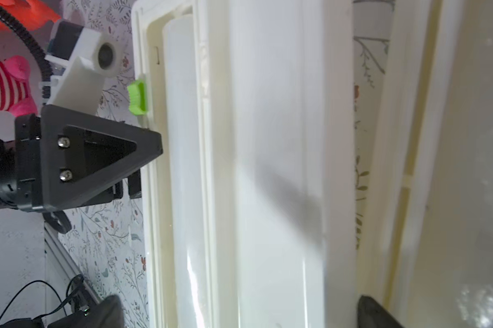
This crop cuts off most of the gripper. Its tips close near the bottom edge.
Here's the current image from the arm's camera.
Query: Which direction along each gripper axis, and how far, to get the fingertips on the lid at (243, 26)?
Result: 0.1 centimetres right, 8.1 centimetres up and 8.0 centimetres forward
